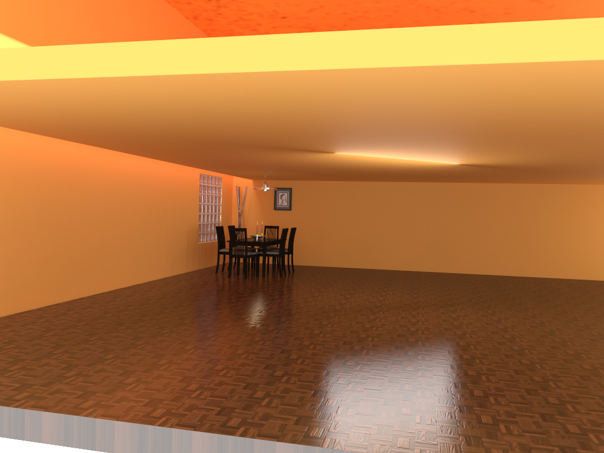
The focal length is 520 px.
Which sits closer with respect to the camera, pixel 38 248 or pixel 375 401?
pixel 375 401

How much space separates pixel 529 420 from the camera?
9.08ft

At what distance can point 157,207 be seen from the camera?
7.82 meters

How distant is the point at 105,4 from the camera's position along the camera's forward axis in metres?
6.40

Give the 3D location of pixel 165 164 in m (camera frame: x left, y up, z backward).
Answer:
(2.10, 0.96, -8.03)

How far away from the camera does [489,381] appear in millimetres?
3407

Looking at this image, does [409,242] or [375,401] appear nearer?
[375,401]

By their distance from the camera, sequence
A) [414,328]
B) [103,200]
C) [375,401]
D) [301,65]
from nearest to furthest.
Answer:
[301,65] < [375,401] < [414,328] < [103,200]

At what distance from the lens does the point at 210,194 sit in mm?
9842

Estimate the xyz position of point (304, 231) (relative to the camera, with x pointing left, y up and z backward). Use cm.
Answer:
(-5, -10, -1058)

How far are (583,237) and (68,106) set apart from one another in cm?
898

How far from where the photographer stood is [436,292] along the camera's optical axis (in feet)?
24.2

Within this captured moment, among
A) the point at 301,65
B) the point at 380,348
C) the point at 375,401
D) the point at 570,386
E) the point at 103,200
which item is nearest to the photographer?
the point at 301,65

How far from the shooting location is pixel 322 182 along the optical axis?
34.4 ft

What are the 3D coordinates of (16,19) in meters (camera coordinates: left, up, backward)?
(2.75, 1.99, -5.03)

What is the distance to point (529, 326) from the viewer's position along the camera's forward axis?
17.1 feet

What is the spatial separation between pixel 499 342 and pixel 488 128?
1.88 metres

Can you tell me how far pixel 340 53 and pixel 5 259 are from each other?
4.16 m

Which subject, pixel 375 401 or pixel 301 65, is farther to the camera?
pixel 375 401

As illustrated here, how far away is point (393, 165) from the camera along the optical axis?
679 centimetres

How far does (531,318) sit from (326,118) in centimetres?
355

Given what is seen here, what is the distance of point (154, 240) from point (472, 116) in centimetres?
559

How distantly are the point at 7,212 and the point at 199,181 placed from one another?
4.42m
